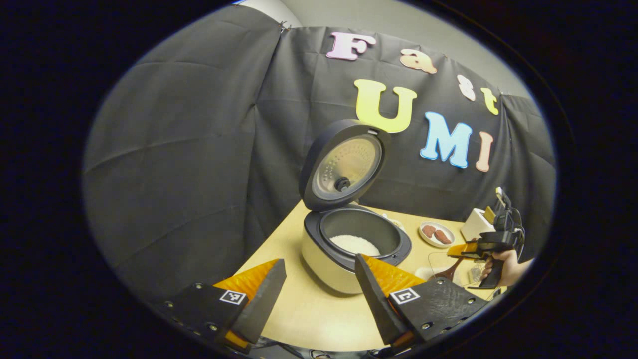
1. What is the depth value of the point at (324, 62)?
Around 67.1 cm.
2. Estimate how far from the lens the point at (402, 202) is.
Depth: 87.1 cm.
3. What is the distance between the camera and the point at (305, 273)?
Its depth is about 38.0 cm.
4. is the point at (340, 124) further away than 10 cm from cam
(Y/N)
Y.
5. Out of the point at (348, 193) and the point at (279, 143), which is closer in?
That would be the point at (348, 193).
